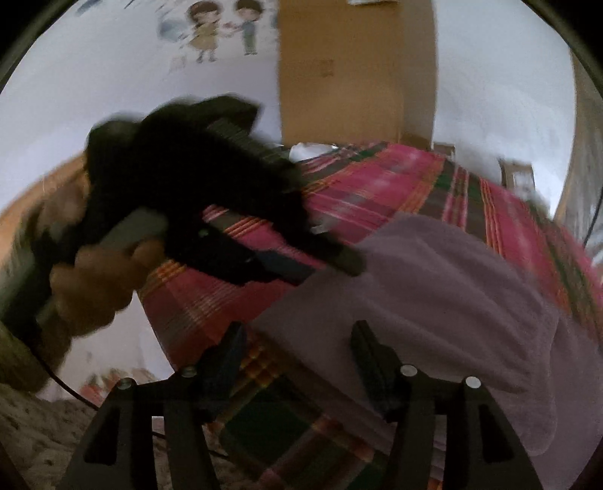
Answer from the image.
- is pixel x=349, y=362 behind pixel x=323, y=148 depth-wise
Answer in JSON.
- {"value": false}
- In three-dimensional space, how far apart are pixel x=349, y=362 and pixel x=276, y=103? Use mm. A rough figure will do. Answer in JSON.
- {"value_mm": 1558}
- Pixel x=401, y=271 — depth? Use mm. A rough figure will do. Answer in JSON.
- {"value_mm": 155}
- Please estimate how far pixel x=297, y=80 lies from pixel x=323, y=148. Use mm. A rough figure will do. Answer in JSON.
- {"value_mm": 679}
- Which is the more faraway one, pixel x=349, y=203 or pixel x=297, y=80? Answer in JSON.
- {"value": "pixel x=297, y=80"}
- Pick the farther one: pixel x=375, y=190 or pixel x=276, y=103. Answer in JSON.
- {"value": "pixel x=276, y=103"}
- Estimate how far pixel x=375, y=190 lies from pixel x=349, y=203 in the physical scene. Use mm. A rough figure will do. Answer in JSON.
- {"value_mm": 74}
